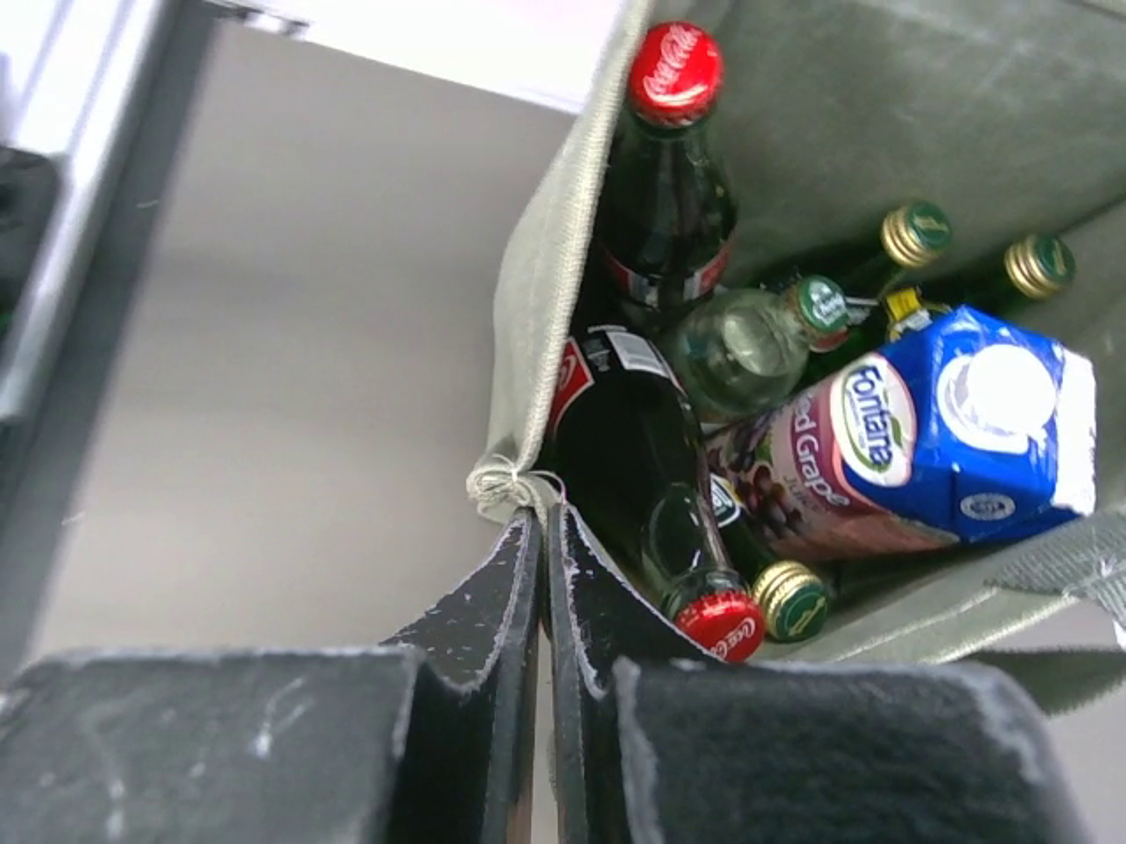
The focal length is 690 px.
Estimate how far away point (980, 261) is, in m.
0.320
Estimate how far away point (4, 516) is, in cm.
33.4
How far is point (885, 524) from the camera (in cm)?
25.7
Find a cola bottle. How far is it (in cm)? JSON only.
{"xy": [630, 465], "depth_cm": 22.4}
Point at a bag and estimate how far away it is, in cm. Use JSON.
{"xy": [982, 109], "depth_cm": 25.7}
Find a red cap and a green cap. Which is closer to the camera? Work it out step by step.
Red cap: pixel (722, 623), depth ≈ 18.9 cm
Green cap: pixel (822, 308), depth ≈ 30.2 cm
Comparison: 18.9 < 30.2
Closer to the camera: red cap
